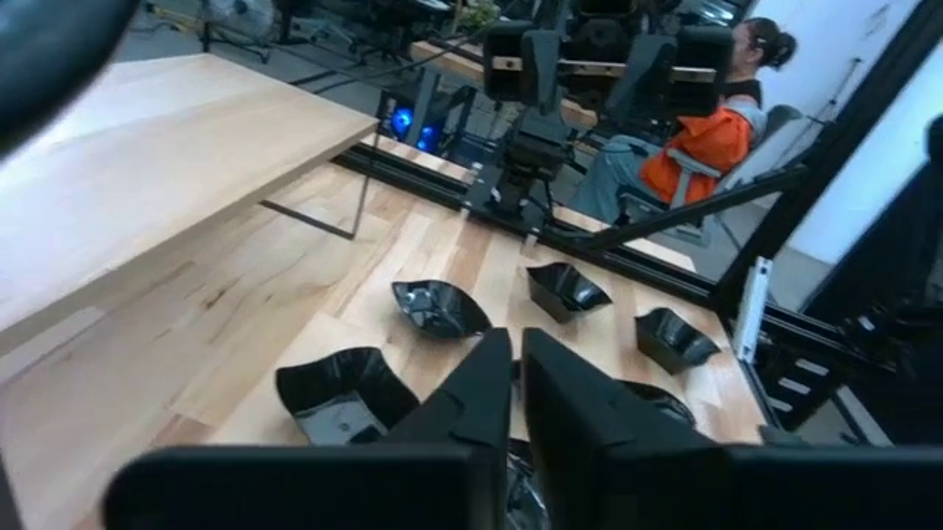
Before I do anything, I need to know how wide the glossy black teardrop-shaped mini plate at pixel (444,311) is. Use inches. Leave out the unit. 3.3
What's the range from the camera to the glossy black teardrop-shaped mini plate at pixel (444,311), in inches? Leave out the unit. 19.3
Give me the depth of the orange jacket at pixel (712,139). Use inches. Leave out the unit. 75.8
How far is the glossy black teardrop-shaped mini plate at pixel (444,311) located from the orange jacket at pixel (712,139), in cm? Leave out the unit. 183.8
